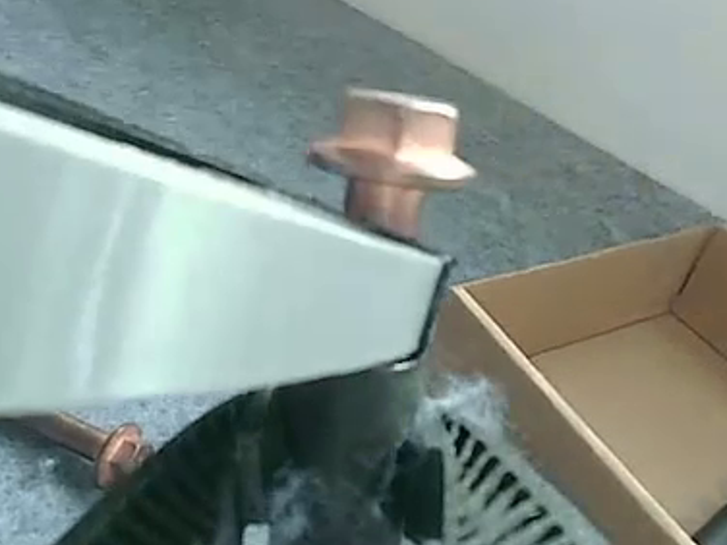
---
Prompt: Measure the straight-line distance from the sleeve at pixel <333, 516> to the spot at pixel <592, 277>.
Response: The spot at pixel <592, 277> lies at a distance from the sleeve at pixel <333, 516> of about 25.3 cm.

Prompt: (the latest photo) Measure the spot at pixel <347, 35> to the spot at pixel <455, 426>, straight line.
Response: The Euclidean distance from the spot at pixel <347, 35> to the spot at pixel <455, 426> measures 54.3 cm.

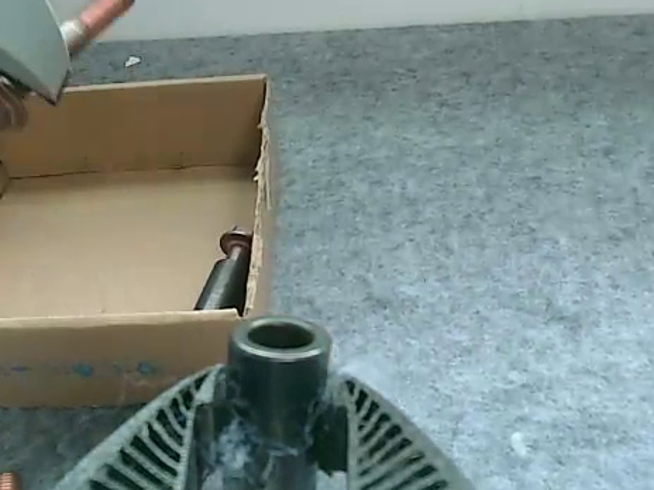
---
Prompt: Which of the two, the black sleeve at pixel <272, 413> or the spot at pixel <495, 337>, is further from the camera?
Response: Between the black sleeve at pixel <272, 413> and the spot at pixel <495, 337>, the greater distance from the camera belongs to the spot at pixel <495, 337>.

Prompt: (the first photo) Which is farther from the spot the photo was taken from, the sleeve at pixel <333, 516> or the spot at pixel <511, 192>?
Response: Looking at the sleeve at pixel <333, 516> and the spot at pixel <511, 192>, the one further back is the spot at pixel <511, 192>.

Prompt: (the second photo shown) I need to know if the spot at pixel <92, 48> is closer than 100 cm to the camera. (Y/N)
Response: Y

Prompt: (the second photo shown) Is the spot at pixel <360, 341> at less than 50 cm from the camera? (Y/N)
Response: Y

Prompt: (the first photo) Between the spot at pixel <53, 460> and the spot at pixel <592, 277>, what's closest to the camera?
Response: Looking at the spot at pixel <53, 460> and the spot at pixel <592, 277>, the camera sits closer to the spot at pixel <53, 460>.

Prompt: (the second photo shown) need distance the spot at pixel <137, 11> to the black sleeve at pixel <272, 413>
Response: distance from the spot at pixel <137, 11> to the black sleeve at pixel <272, 413> is roughly 41.0 cm

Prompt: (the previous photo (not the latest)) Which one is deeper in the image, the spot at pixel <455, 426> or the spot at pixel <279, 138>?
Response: Measured from the camera, the farther of the spot at pixel <279, 138> and the spot at pixel <455, 426> is the spot at pixel <279, 138>.

